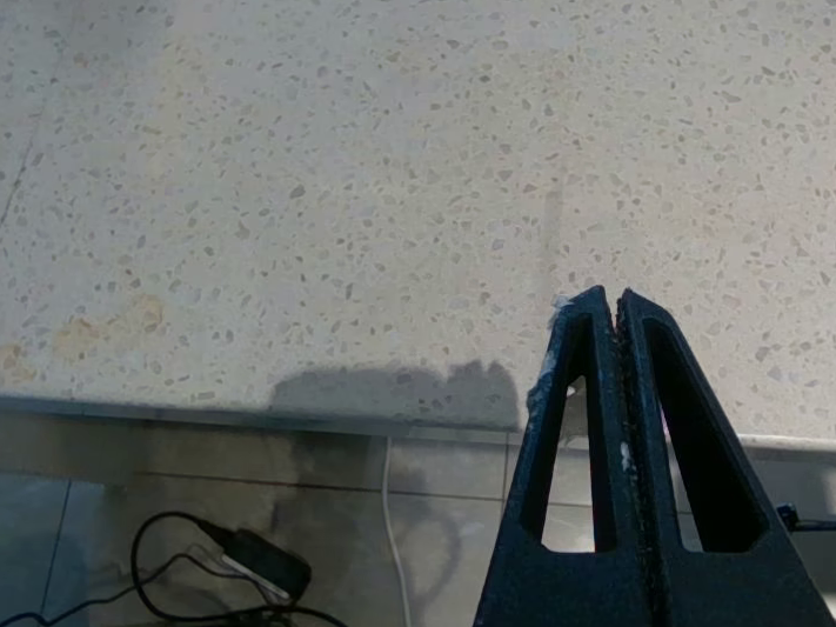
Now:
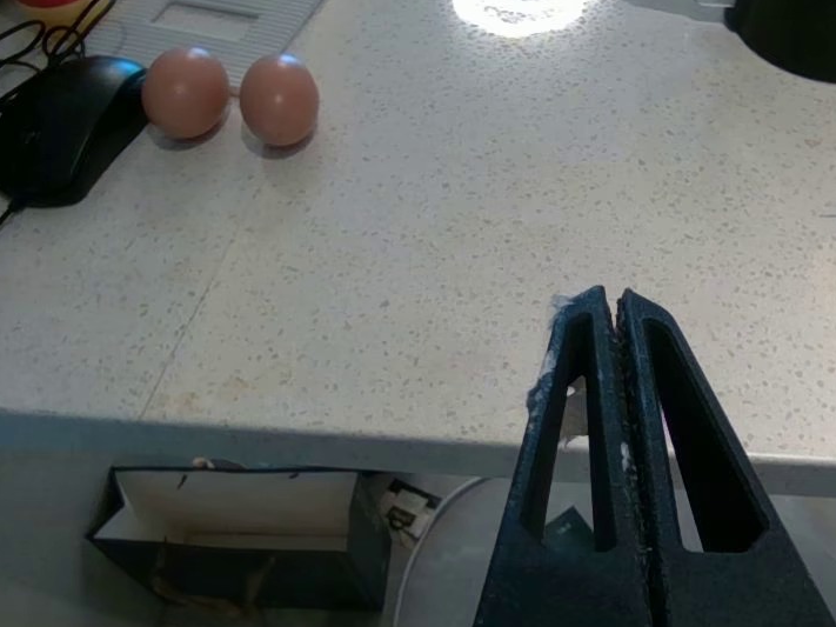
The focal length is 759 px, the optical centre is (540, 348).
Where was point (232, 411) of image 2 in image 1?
[78, 375]
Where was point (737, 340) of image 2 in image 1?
out of view
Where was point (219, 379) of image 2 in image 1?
[55, 322]
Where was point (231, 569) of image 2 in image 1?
hidden
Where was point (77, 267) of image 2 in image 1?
out of view
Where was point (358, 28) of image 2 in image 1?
out of view
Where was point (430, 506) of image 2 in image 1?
hidden
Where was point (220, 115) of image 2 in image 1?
out of view
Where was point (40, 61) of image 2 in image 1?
out of view
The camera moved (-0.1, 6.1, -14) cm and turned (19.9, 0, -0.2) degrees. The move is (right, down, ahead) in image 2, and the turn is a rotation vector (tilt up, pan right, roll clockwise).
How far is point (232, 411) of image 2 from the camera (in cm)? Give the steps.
Same point in image 1: (78, 375)
Lens distortion: small
With the camera's turn undone = (78, 375) rotated by (-19.9, 0, 0.2) degrees = (42, 652)
Parallax in y = 652 - 411 = 241 px
Pixels from centre = 652 - 348 = 304 px
Depth = (focal length * move down - pixels from centre * move ahead) / parallax = (759 * 6.1 - 304 * (-14)) / 241 = (4629.9 - (-4256)) / 241 = 8885.9 / 241 = 36.9 cm
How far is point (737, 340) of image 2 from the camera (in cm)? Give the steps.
Same point in image 1: out of view, so can't triangulate
Depth by eye: about 38.5 cm
